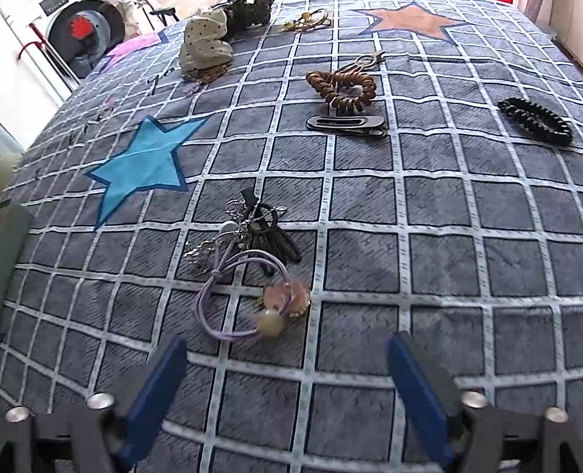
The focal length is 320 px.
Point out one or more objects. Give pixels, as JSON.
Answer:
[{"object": "purple hair tie", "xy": [238, 299]}]

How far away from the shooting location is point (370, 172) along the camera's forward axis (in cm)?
18.4

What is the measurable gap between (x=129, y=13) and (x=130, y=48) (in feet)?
4.546

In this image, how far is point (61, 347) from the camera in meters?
0.167

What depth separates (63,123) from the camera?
36.1 cm

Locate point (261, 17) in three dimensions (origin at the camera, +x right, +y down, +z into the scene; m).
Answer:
(-0.037, -0.284, 0.340)

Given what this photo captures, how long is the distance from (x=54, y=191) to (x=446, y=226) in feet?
1.159

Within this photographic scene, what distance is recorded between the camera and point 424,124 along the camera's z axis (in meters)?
0.199

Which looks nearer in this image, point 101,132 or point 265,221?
point 265,221

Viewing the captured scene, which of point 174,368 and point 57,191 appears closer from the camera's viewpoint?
point 174,368

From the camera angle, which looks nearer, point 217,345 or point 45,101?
point 217,345

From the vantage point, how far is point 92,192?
0.793 ft

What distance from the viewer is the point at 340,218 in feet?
0.558

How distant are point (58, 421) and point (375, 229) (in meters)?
0.160

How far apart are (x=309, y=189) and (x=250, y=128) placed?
79mm

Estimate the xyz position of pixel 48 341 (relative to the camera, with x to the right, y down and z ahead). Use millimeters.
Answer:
(-177, 74, 172)

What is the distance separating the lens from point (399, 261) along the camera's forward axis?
0.497 ft

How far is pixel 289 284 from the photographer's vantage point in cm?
15.5
